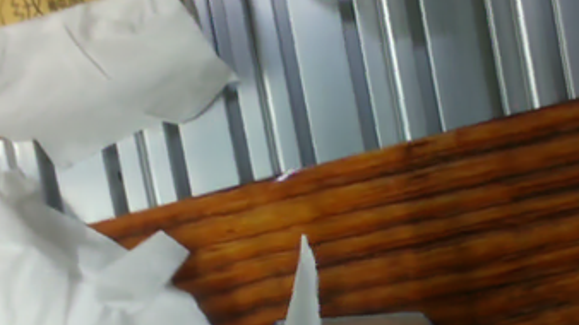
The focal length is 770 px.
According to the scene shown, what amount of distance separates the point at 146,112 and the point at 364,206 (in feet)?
0.46

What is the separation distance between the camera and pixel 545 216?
46.5cm

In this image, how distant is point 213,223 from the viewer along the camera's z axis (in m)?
0.47

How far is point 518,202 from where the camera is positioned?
46.6cm

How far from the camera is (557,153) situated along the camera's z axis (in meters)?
0.46

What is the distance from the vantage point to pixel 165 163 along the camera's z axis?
475 mm

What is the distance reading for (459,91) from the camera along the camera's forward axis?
468 millimetres

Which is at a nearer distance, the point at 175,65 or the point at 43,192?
the point at 175,65

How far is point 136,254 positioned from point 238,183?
7.4 cm

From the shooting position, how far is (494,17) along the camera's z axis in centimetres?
46.7

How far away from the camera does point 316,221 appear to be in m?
0.47

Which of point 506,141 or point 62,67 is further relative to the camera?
point 506,141

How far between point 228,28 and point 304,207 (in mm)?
119

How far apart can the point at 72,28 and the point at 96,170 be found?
0.10 m

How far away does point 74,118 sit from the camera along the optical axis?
0.44m

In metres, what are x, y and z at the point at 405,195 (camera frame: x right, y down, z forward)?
(0.070, 0.020, 0.468)

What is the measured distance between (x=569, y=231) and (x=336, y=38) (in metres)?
0.18

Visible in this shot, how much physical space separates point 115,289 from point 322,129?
0.16 metres

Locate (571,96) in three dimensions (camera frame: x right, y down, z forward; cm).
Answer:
(17.0, -4.0, 46.5)

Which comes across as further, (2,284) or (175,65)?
(2,284)

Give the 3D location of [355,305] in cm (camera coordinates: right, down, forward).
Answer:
(4.0, 8.8, 47.0)
